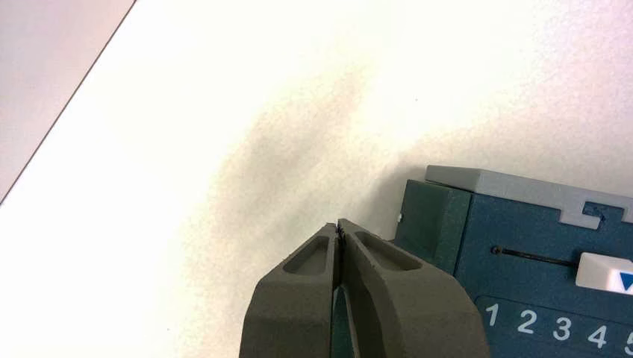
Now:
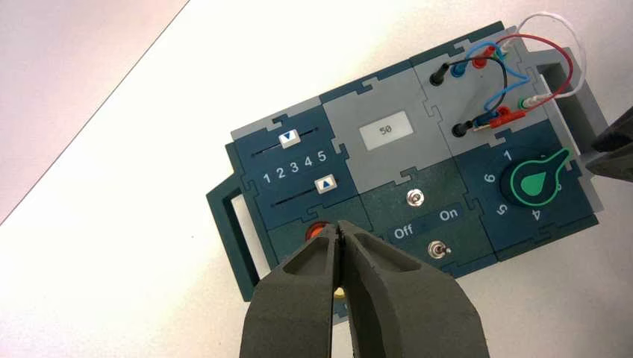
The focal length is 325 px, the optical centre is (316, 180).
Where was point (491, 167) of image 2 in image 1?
out of view
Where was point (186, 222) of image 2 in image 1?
out of view
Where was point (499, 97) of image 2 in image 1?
out of view
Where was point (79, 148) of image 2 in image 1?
out of view
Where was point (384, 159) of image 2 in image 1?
out of view
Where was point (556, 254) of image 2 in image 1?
out of view
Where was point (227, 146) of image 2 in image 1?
out of view
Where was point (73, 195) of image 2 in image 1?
out of view
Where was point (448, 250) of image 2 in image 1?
out of view
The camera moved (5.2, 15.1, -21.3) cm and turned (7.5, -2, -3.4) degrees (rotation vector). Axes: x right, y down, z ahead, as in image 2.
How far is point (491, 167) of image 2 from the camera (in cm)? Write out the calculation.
Same point in image 1: out of view, so can't triangulate
Depth by eye ≈ 32.2 cm
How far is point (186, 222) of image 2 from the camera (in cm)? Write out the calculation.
Same point in image 1: out of view, so can't triangulate
Depth by eye ≈ 42.6 cm
